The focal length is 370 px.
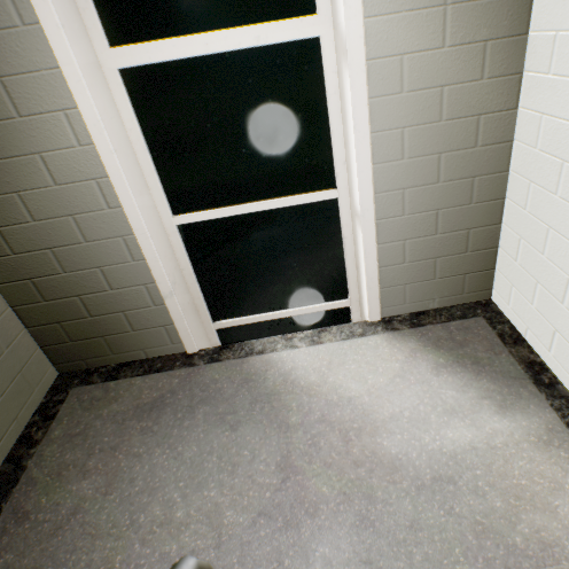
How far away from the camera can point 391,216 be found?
81.3 inches

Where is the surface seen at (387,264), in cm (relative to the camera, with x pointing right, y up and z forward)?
(65, 13, 226)

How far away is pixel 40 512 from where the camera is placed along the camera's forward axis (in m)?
1.92

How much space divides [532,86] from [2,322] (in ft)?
10.2

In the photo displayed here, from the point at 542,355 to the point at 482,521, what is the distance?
3.24ft

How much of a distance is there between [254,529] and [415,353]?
1.23 metres

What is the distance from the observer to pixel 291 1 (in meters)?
1.62

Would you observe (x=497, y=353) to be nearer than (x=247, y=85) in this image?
No

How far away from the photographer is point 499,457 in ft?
5.39

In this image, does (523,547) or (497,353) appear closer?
(523,547)

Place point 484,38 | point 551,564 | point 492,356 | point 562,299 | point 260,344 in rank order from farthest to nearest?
point 260,344 > point 492,356 > point 562,299 > point 484,38 > point 551,564

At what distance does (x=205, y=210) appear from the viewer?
2224 millimetres

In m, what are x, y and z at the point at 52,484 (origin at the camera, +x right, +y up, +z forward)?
(-1.14, -0.98, 2.03)

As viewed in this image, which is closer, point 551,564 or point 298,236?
point 551,564

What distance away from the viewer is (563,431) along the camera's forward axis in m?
1.66

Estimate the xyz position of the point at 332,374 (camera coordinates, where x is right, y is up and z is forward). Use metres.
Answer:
(0.29, -0.52, 2.21)

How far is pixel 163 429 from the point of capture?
7.05 ft

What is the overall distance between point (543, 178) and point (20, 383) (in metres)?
3.10

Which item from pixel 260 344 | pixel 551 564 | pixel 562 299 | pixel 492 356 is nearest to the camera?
pixel 551 564

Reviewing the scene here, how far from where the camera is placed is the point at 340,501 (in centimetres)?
165

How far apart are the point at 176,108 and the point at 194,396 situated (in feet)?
5.32

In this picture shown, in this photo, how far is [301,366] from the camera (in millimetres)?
2305

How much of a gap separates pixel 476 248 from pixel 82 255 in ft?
7.70
